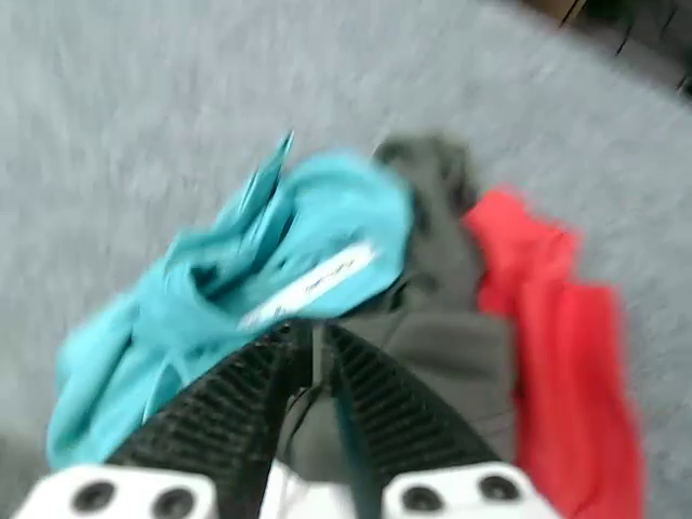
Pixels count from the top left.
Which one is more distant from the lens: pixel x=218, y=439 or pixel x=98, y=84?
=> pixel x=98, y=84
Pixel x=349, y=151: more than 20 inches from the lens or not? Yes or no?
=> no
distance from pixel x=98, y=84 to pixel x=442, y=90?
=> about 8.4 inches
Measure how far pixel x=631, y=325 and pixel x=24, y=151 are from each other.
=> about 14.6 inches
